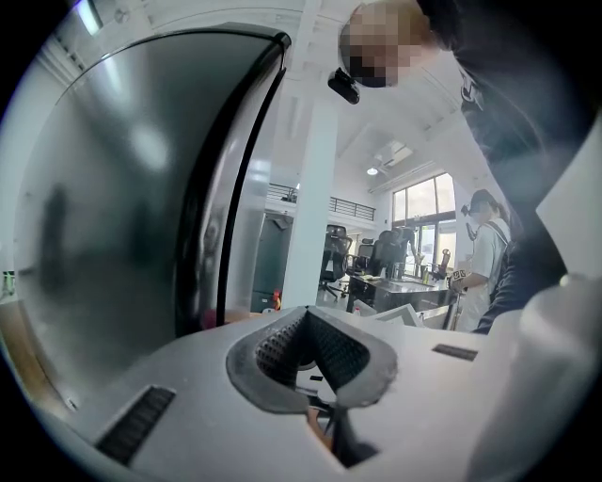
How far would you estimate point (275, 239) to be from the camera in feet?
4.310

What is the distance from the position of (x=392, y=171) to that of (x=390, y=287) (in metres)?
6.701

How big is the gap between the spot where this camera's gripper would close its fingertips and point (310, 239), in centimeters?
81.1

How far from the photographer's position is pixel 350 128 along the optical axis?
173.52 inches

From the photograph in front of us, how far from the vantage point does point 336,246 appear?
79.71 inches

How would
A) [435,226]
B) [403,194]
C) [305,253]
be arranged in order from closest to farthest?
1. [305,253]
2. [435,226]
3. [403,194]

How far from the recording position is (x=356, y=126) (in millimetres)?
4225

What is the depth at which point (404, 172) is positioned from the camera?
4.896 metres

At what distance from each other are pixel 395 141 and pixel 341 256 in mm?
5402

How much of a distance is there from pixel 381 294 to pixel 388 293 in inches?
2.44

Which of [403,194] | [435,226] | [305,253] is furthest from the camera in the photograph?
[403,194]

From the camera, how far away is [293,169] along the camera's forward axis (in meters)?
6.668

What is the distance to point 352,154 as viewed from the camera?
5.728m

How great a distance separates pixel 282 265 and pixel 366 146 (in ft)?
20.103

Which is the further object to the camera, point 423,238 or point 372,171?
point 372,171

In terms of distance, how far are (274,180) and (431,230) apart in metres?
7.206

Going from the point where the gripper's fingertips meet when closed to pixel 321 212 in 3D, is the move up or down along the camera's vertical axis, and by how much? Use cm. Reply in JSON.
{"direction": "up", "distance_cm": 22.6}

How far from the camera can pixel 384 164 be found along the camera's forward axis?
5.113 meters

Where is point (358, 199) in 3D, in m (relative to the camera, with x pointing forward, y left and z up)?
(7.170, -2.938, 2.085)

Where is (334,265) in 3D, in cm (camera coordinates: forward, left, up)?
(204.5, -45.2, -40.9)

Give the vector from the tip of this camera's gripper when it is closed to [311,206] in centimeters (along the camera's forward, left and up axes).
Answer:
(80.9, -4.5, 26.1)

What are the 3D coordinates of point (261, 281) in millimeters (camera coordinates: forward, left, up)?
(1269, 398, -410)

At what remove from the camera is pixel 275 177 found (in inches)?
260.56

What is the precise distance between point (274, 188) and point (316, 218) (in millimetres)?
6290

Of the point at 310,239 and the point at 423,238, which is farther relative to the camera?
the point at 423,238

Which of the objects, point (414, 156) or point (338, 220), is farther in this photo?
point (338, 220)
